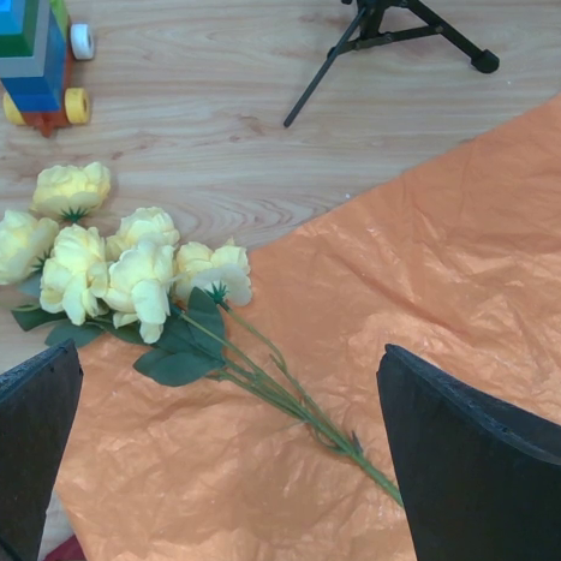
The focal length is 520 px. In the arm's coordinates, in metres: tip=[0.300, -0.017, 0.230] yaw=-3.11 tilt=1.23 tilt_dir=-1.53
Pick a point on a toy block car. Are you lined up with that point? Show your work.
Toy block car: pixel (28, 36)
Where the gripper would land if lowered vertically: (236, 426)
Gap right in the image ≈ -0.136 m
Gap up in the image ≈ 0.236 m
Image right, in the arm's axes = (cos(yaw), sin(yaw)) = (cos(-3.11), sin(-3.11)) = (-1.000, -0.032)
Image up, in the arm's axes = (-sin(yaw), cos(yaw)) = (0.032, -1.000)
Move = gap right × image right + gap up × image up = -0.136 × (-1.000, -0.032) + 0.236 × (0.032, -1.000) = (0.144, -0.232) m
New position = tip + move = (0.300, -0.017) + (0.144, -0.232) = (0.444, -0.249) m
Distance to move = √(0.144² + (-0.232)²) = 0.273 m
Lined up (within 0.02 m)? 0.273 ≥ 0.02, so no
